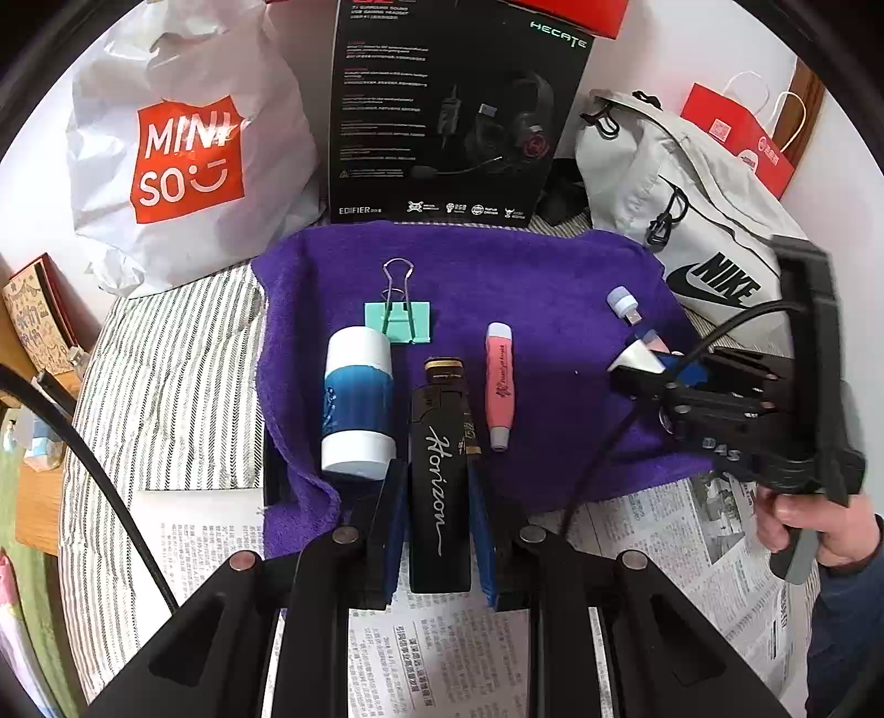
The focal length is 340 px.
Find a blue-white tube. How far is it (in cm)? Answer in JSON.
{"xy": [358, 404], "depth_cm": 15.5}
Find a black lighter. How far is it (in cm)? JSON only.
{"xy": [440, 486], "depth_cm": 11.4}
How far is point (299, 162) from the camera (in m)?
0.212
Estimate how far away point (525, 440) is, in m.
0.194
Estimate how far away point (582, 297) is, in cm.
27.6
